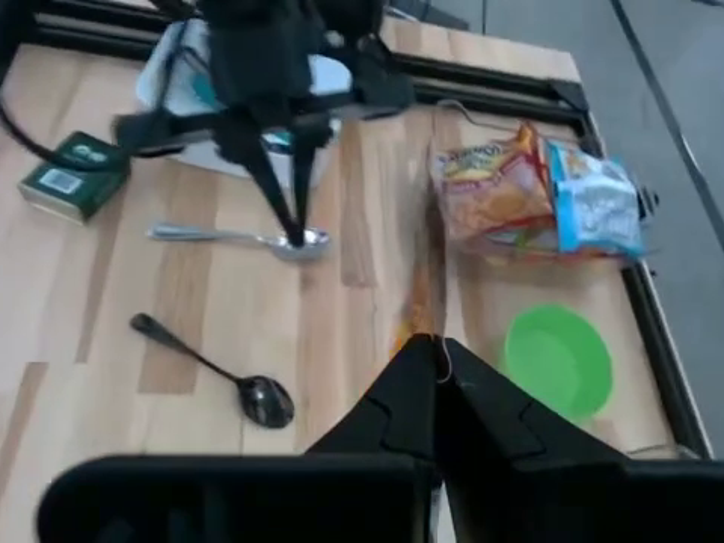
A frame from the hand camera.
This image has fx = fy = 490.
How far off is the spot at (101, 166) from the spot at (335, 165)? I need it in inches.
9.7 inches
How far off is the spot at (605, 436) from the snack bags at (533, 193)? I need it in inches.
10.4 inches
How far off is the spot at (404, 59) from the spot at (385, 320)? I need it in inches.
15.6 inches
How far off is the spot at (29, 457) from the spot at (222, 231)? I need it in inches.
9.8 inches
Find the depth of the snack bags at (533, 193). I need it in inches.
17.7 inches
